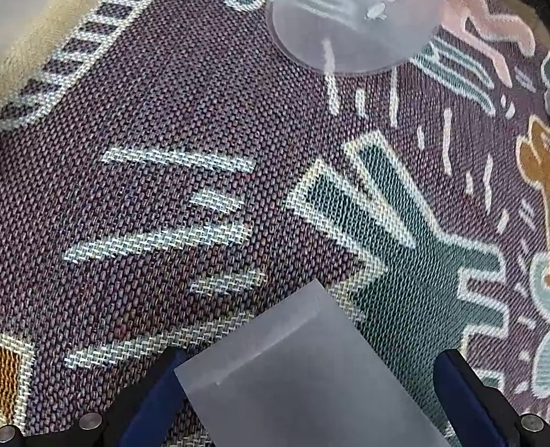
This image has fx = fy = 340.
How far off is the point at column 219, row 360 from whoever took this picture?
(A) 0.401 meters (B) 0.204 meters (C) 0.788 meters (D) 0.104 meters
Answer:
(D)
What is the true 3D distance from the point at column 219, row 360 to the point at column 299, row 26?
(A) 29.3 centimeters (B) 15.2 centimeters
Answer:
(B)
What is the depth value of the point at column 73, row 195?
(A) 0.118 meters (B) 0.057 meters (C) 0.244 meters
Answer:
(A)
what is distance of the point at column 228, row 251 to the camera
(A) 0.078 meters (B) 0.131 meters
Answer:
(B)
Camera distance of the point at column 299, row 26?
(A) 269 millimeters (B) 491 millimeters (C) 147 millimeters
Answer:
(C)
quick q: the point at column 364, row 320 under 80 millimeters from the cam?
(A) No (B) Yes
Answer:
(A)
